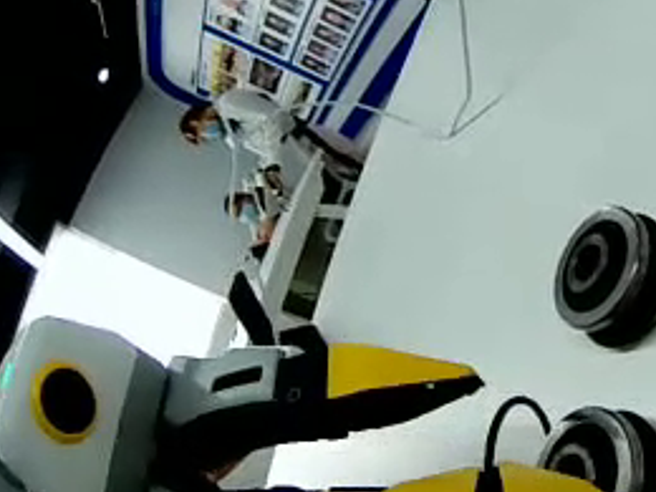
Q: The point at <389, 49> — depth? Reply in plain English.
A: The camera is 3165 mm from the point at <389, 49>.
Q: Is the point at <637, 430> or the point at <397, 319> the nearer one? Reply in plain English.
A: Should be the point at <637, 430>.
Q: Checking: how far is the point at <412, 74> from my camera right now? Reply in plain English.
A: Around 743 mm.
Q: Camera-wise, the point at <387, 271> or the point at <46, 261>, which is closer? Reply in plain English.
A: The point at <387, 271> is nearer the lens.
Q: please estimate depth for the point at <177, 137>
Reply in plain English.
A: About 4448 mm.
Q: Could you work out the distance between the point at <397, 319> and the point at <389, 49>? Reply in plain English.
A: Roughly 3074 mm in a straight line.
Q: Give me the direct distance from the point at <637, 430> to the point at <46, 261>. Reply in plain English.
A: About 4539 mm apart.
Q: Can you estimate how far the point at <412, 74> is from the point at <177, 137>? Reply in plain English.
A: The distance is about 4031 mm.
